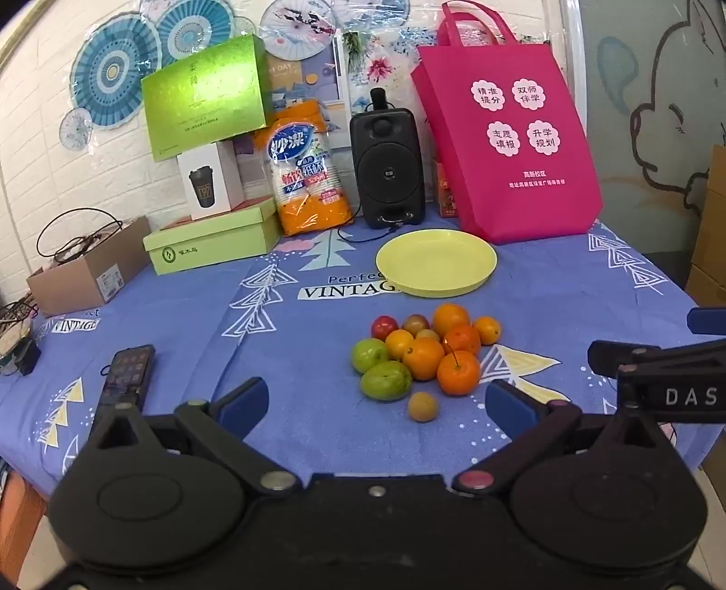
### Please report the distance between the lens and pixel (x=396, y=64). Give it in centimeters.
60 cm.

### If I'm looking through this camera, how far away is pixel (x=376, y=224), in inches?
26 in.

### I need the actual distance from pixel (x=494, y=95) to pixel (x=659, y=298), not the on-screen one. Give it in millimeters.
470 mm.

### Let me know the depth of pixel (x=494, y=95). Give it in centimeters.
54 cm.

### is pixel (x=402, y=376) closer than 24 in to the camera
Yes.

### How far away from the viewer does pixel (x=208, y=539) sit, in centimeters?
4 cm.

